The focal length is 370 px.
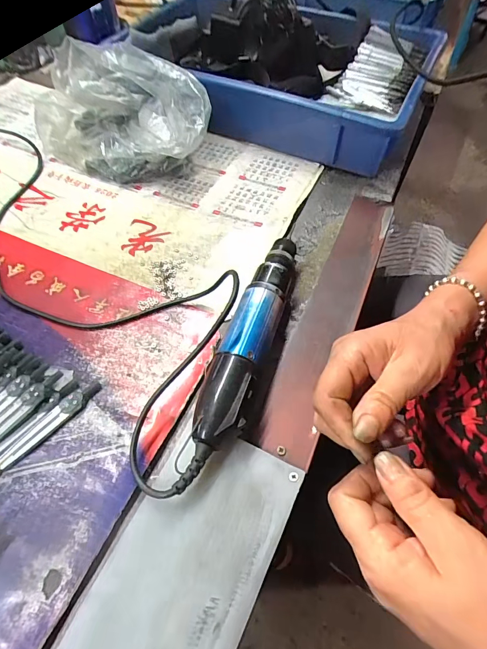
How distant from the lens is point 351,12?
1.817ft

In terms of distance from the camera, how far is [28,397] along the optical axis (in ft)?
0.94

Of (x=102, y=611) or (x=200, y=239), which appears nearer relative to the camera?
(x=102, y=611)

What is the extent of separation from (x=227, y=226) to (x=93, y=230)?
0.15m

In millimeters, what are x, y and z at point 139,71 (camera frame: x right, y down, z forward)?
(-126, -307, 447)

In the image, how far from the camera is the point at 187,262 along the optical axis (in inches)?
15.27

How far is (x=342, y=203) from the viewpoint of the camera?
0.44 meters

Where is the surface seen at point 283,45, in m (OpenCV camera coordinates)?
(0.058, -0.404, 0.534)

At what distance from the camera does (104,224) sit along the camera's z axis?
41.8cm

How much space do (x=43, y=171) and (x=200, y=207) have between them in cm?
20.9

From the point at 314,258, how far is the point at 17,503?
333 millimetres

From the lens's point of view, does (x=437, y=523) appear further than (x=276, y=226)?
No

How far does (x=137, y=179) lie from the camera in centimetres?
44.7

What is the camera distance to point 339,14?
0.56 metres

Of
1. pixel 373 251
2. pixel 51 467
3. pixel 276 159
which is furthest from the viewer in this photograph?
pixel 276 159

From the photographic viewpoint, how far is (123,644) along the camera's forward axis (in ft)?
0.70

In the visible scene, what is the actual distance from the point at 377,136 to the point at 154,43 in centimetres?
42.3

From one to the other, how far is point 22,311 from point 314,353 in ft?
0.91

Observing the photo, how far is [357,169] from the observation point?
0.46m

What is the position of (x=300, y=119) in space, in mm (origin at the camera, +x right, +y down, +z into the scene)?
(70, -250, 451)

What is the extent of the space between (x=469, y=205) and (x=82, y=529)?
1.59 m

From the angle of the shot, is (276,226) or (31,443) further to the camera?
(276,226)

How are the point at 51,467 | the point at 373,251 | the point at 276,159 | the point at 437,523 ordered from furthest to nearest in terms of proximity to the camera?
the point at 276,159, the point at 373,251, the point at 51,467, the point at 437,523
